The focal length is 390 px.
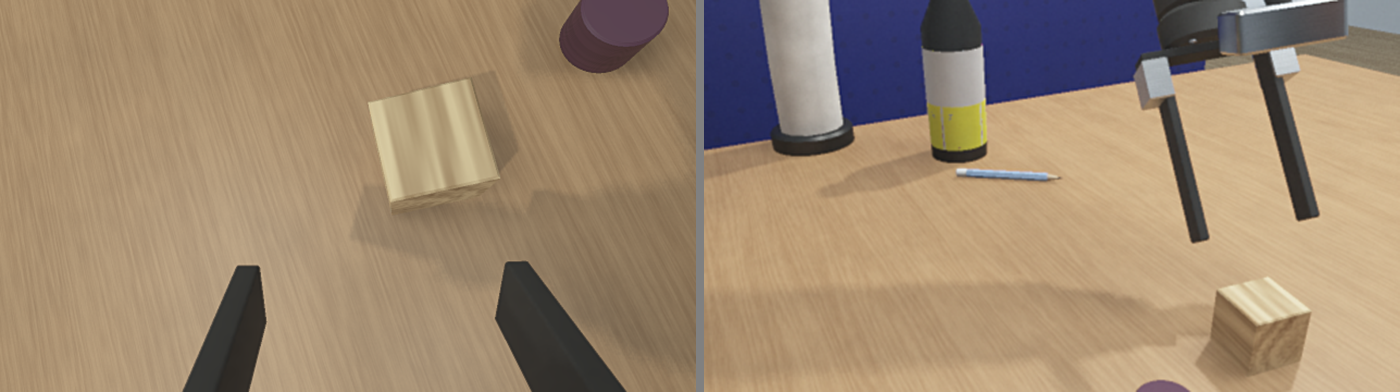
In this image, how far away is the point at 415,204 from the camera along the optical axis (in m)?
0.153

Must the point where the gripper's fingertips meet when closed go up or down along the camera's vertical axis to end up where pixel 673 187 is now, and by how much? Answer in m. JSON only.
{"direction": "up", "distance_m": 0.031}

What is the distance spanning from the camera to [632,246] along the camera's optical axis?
159 millimetres

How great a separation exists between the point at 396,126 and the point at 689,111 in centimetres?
13.0

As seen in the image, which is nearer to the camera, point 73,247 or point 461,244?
point 461,244

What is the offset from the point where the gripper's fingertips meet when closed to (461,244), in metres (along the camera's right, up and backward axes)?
(0.039, 0.007, -0.052)

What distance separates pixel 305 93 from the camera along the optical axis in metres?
0.189

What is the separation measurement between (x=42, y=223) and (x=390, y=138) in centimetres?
17.8

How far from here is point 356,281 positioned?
0.170 metres

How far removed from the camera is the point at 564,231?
0.163 metres

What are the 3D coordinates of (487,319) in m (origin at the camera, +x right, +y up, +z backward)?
(0.057, -0.051, -0.161)

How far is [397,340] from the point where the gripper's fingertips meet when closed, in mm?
60

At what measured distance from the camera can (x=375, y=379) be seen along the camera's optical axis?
16.2cm

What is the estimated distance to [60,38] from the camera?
21.2cm

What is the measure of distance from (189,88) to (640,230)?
213mm

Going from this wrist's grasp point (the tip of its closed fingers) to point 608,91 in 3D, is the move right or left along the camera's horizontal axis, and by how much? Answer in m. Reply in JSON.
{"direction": "right", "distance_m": 0.104}

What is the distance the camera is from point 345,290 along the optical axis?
0.558 feet

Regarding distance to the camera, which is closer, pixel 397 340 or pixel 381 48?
pixel 397 340

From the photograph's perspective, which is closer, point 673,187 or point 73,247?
point 673,187

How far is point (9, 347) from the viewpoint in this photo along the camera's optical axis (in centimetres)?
18.5

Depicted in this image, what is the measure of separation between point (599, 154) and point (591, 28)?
5.1cm

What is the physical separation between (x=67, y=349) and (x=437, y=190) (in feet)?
0.596

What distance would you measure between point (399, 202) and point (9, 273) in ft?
0.635

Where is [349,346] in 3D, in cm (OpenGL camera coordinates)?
(0.1, -6.3, -16.6)

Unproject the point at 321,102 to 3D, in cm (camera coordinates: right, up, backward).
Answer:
(-1.3, 4.4, -18.7)
